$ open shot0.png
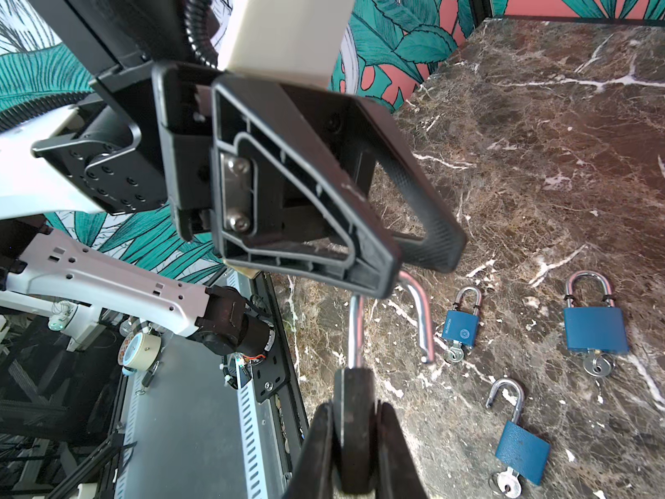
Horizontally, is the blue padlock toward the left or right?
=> Right
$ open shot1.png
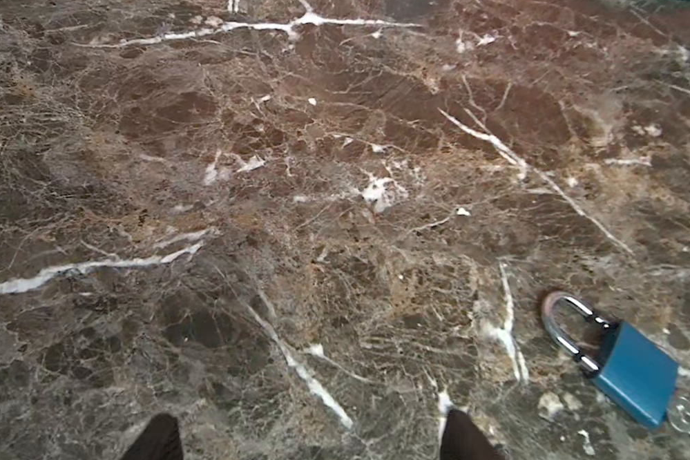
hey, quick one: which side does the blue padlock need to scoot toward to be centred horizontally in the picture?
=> Left
